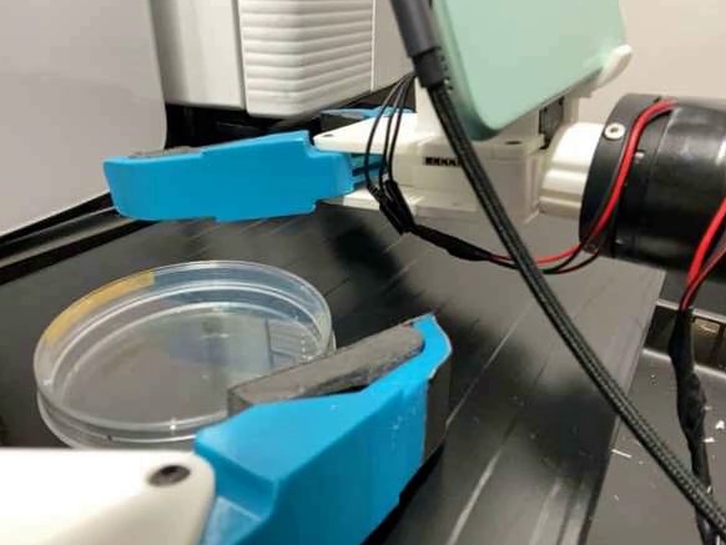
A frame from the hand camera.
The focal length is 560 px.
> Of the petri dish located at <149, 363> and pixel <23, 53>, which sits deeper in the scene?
pixel <23, 53>
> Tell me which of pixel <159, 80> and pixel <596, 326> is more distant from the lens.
pixel <159, 80>
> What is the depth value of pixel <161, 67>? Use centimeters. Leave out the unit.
36.0
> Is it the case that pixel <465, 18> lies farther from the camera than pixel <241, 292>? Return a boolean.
false
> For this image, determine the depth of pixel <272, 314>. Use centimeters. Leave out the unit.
20.6
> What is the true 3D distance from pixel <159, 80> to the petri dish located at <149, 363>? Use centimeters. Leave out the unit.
23.0
